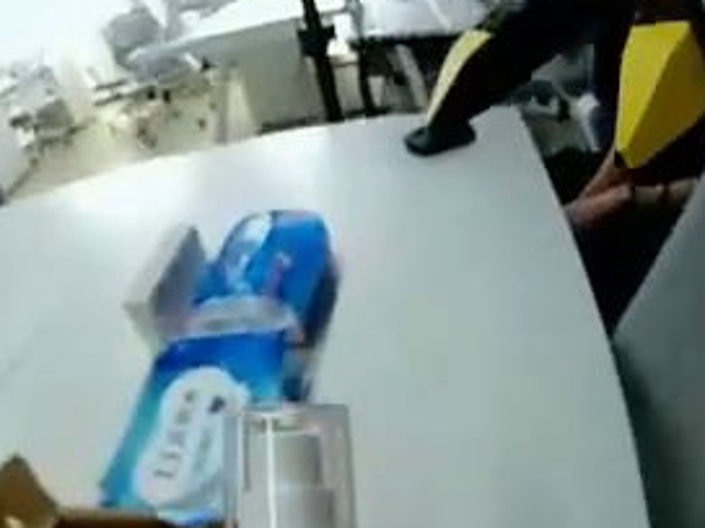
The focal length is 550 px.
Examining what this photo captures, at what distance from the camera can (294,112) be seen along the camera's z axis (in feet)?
8.580

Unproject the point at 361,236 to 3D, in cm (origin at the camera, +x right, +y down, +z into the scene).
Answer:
(0.9, -2.7, 54.7)

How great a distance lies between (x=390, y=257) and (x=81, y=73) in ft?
15.499

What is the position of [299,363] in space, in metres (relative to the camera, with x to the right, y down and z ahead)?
(-0.041, 0.077, 0.419)

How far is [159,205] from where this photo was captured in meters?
0.719

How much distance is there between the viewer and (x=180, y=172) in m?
0.802

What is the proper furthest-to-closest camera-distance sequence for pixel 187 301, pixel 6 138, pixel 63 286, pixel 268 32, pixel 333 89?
pixel 6 138, pixel 268 32, pixel 333 89, pixel 63 286, pixel 187 301

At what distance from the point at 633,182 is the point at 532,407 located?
71.6 centimetres

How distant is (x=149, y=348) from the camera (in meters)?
0.452

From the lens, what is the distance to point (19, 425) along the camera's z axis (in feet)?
1.380

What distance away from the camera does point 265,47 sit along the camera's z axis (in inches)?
90.55

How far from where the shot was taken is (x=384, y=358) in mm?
406

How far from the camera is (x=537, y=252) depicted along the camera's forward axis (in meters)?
0.478

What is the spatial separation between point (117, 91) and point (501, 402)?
13.597ft

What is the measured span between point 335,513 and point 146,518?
16.7 cm

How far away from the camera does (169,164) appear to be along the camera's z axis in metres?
0.840

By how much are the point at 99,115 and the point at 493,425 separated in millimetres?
4661

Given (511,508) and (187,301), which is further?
(187,301)

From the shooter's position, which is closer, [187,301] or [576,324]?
[576,324]

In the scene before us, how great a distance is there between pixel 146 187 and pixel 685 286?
0.717 m

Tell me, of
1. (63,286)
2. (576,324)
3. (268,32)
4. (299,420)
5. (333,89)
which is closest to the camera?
(299,420)

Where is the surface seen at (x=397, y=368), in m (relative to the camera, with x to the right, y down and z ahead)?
(0.033, 0.076, 0.395)
